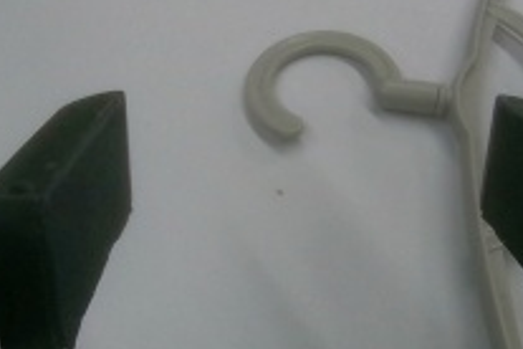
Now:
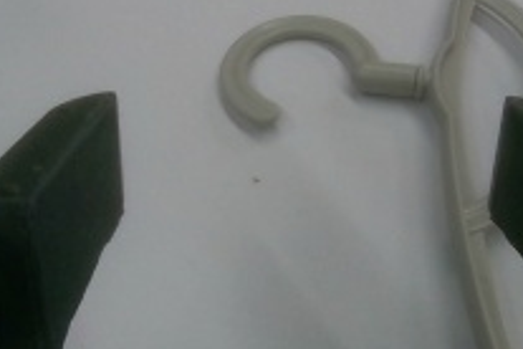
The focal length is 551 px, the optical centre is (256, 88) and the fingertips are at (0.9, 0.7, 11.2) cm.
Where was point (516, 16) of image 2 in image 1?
out of view
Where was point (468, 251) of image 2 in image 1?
[487, 268]
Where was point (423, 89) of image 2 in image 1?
[444, 107]
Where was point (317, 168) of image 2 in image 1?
[339, 182]
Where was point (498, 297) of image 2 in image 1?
[517, 314]
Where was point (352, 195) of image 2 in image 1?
[373, 210]
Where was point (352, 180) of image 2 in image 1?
[373, 195]
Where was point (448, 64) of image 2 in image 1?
[469, 83]
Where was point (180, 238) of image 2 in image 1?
[200, 246]
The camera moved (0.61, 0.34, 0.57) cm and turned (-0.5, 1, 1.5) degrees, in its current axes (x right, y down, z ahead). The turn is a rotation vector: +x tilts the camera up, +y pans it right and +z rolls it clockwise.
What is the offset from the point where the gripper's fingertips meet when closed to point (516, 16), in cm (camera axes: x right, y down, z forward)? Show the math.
Same point in image 1: out of view, so can't triangulate
Depth ≈ 23.6 cm
Right of the camera = (x - centre x) × depth / focal length = (516 - 256) × 23.6 / 551 = 11.1 cm
Down from the camera = (y - centre y) × depth / focal length = (16 - 88) × 23.6 / 551 = -3.1 cm
From the fingertips = (right, down, depth) - fingertips = (11.1, -3.1, 23.6) - (0.9, 0.7, 11.2) = (10.2, -3.8, 12.4) cm
Is that point where the fingertips would close? no
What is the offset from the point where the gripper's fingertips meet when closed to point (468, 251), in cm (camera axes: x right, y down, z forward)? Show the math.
Same point in image 1: (487, 268)
Lens distortion: small
With the camera's turn undone = (487, 268) rotated by (0.5, -1, -1.5) degrees = (480, 256)
Parallax in x = 480 - 468 = 12 px
Pixels from centre = 480 - 256 = 224 px
Depth = (focal length × move right - pixels from centre × move ahead) / parallax = (551 × 0.61 - 224 × 0.57) / 12 = (336.11 - 127.68) / 12 = 208.43 / 12 = 17.4 cm
Right of the camera = (x - centre x) × depth / focal length = (468 - 256) × 17.4 / 551 = 6.7 cm
Down from the camera = (y - centre y) × depth / focal length = (251 - 88) × 17.4 / 551 = 5.1 cm
From the fingertips = (right, down, depth) - fingertips = (6.7, 5.1, 17.4) - (0.9, 0.7, 11.2) = (5.8, 4.4, 6.2) cm
Is that point where the fingertips would close? no
